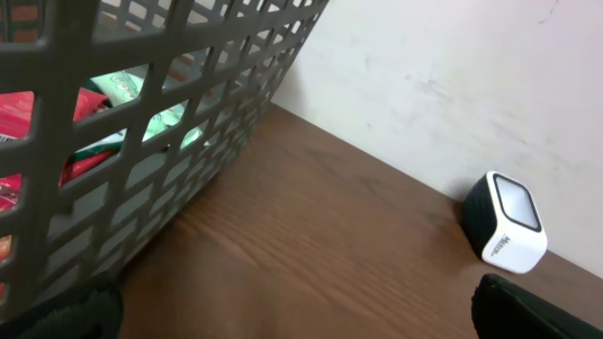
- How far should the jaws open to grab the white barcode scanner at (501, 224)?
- 10.5 centimetres
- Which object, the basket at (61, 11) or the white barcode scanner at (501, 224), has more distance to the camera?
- The white barcode scanner
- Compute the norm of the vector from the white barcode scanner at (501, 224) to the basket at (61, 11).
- 52.5 centimetres
